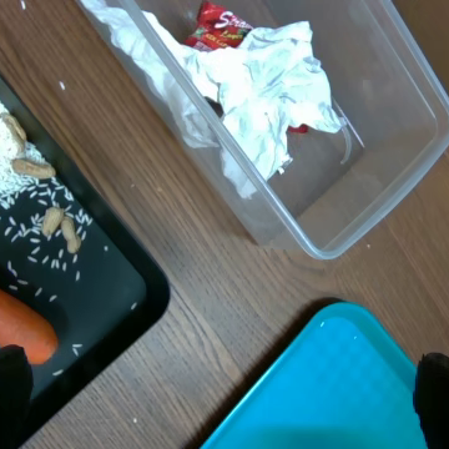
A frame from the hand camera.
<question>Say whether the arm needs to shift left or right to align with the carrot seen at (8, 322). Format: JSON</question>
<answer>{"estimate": "left"}</answer>
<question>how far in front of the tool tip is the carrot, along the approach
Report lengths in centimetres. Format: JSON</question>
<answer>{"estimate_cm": 13.8}</answer>
